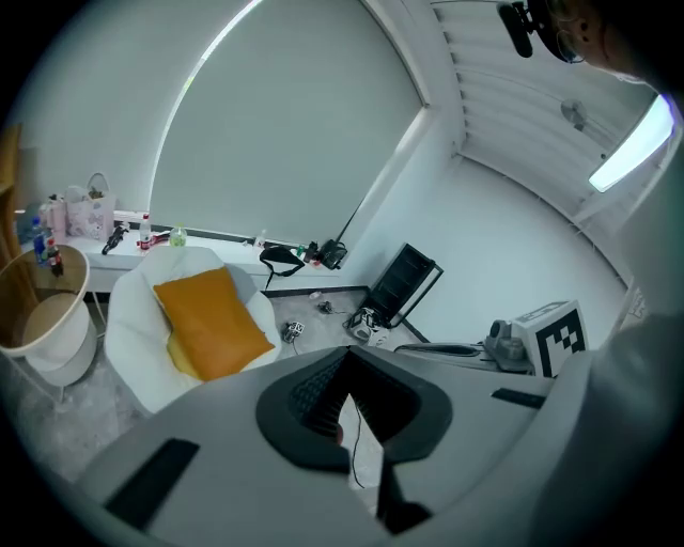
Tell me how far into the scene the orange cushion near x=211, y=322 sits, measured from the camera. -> Somewhere near 55.1 cm.
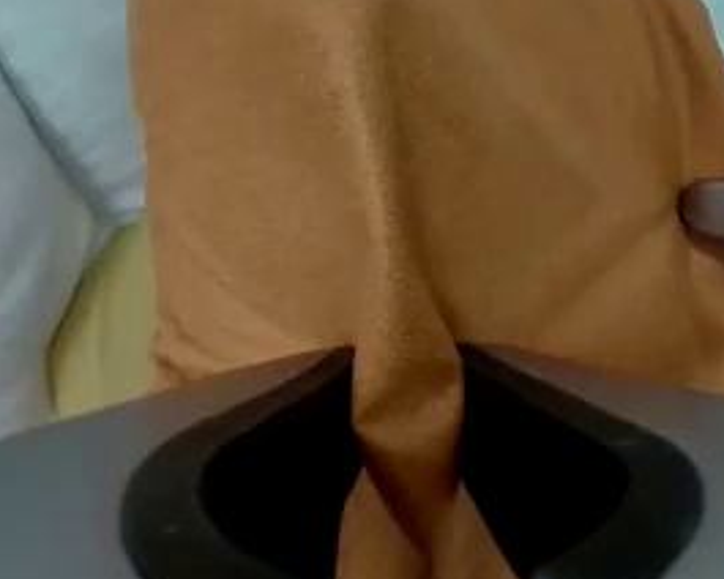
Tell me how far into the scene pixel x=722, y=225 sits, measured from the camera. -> Somewhere near 13.2 cm.
